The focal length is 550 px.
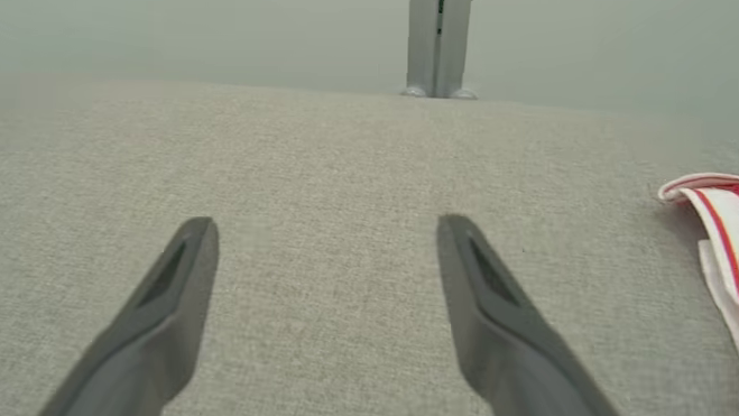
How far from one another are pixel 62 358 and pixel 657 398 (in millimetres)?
226

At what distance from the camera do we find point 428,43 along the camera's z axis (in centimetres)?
69.8

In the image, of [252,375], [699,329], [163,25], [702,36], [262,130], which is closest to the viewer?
[252,375]

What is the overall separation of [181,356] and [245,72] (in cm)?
72.0

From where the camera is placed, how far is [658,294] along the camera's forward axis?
0.834 feet

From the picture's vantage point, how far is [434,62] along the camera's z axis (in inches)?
28.00

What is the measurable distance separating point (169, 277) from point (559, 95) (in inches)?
27.03

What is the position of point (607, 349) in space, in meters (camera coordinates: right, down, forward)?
(0.091, 0.055, 0.227)

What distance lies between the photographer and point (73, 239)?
26.8 cm

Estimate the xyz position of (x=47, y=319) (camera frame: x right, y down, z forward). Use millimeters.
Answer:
(-140, 49, 228)

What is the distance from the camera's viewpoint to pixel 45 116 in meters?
0.39

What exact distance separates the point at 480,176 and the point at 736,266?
0.12m

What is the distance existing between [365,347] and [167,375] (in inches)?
5.70

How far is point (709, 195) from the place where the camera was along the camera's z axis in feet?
0.87

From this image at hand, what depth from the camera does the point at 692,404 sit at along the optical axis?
0.690 feet

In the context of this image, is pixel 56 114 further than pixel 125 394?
Yes

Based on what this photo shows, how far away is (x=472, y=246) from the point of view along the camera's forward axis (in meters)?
0.10

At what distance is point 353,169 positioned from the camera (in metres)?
0.33

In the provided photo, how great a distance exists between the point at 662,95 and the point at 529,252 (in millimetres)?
511

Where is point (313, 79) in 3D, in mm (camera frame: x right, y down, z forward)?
(-76, -176, 747)

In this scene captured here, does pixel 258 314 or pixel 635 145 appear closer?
pixel 258 314

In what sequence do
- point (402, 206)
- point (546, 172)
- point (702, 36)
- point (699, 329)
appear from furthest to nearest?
point (702, 36) > point (546, 172) > point (402, 206) > point (699, 329)

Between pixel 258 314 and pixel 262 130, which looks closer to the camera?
pixel 258 314
